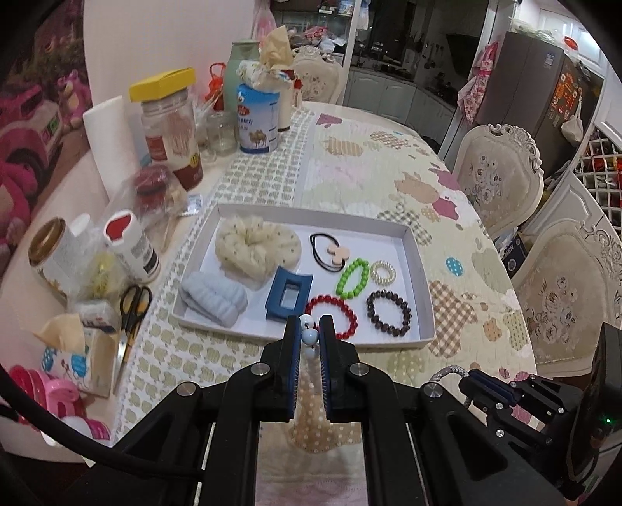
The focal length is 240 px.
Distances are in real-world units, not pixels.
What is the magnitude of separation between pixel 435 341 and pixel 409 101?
3.478 meters

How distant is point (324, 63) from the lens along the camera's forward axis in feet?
3.602

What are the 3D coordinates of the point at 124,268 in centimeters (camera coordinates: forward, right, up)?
(27.1, -27.1, -1.1)

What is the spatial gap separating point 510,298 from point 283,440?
0.478 m

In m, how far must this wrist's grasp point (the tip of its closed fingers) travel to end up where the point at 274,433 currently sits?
0.184

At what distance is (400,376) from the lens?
0.268 metres

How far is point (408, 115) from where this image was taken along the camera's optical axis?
2.717m

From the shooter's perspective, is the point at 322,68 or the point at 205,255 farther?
the point at 322,68

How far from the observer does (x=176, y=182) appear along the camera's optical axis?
0.363m

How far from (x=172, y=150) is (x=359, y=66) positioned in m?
3.501

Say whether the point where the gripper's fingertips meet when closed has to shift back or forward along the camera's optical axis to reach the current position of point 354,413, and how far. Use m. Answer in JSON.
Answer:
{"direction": "back", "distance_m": 0.064}

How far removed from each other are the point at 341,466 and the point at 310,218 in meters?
0.363

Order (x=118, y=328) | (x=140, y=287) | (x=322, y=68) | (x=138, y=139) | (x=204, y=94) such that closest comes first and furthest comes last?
(x=118, y=328) → (x=140, y=287) → (x=138, y=139) → (x=204, y=94) → (x=322, y=68)

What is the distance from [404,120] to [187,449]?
12.281 feet

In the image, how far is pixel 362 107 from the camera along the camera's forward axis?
275.8cm

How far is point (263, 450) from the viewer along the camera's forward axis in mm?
202

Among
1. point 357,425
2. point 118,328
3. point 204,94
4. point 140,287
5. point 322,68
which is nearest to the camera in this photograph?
point 357,425

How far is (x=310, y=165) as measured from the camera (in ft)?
1.721

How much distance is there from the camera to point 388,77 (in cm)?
235.1

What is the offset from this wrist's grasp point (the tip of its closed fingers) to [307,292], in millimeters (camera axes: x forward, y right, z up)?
(165, -4, -4)

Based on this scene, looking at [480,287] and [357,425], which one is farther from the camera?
[480,287]

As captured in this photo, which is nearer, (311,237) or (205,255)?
(205,255)

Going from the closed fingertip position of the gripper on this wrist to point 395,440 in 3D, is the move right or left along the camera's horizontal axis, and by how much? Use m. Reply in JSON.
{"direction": "right", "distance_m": 0.022}

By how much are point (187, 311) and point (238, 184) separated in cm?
28.6

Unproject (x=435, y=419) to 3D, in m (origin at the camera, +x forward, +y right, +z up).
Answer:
(0.052, 0.037, -0.046)

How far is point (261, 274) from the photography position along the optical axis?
31.1 cm

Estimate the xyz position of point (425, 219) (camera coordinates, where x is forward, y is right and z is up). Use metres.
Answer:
(0.459, 0.242, 0.088)
